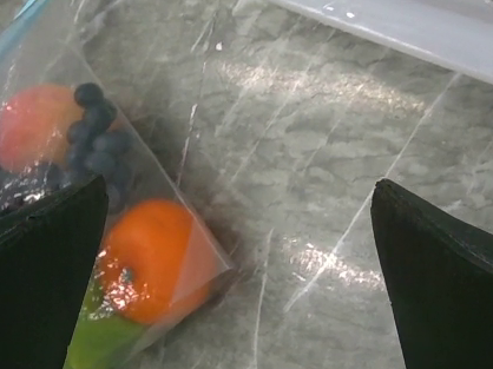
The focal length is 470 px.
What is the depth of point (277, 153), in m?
0.29
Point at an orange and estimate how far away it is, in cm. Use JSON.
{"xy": [157, 258], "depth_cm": 26.1}
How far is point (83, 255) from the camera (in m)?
0.13
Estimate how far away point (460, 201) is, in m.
0.24
